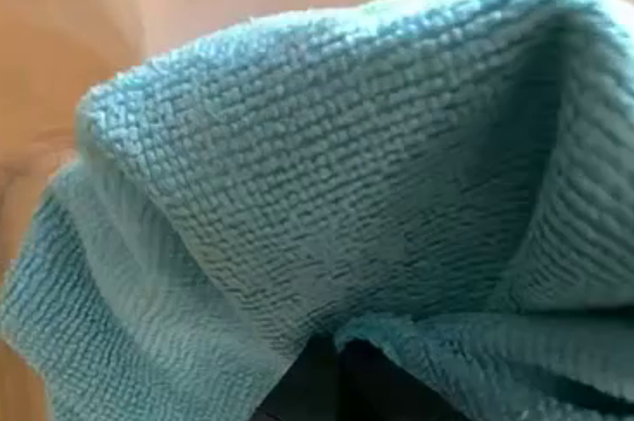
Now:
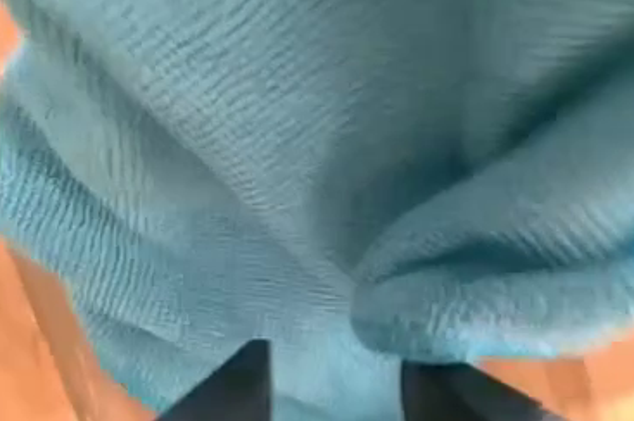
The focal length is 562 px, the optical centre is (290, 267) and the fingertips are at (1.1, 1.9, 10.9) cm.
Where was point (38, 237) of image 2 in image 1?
[40, 341]
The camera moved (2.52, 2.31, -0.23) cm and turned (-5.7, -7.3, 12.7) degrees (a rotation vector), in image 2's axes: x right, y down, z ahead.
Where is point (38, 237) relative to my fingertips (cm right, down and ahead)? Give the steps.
Match in image 1: (40, 341)
Lens distortion: small
Corrected for the turn = (40, 341) rotated by (5.7, 7.3, -12.7) degrees = (138, 325)
Parallax in x = 138 − 38 = 100 px
Pixels from centre = 138 − 290 = -152 px
Depth = (focal length × move right − pixels from centre × move ahead) ÷ parallax = (562 × 2.52 − (-152) × (-0.23)) ÷ 100 = (1416.24 − 34.96) ÷ 100 = 1381.28 ÷ 100 = 13.8 cm
Right of the camera = (x − centre x) × depth ÷ focal length = (38 − 290) × 13.8 ÷ 562 = -6.2 cm
Down from the camera = (y − centre y) × depth ÷ focal length = (237 − 267) × 13.8 ÷ 562 = -0.7 cm
From the fingertips = (right, down, depth) − fingertips = (-6.2, -0.7, 13.8) − (1.1, 1.9, 10.9) = (-7.3, -2.6, 2.9) cm
Is that point where the fingertips would close? no
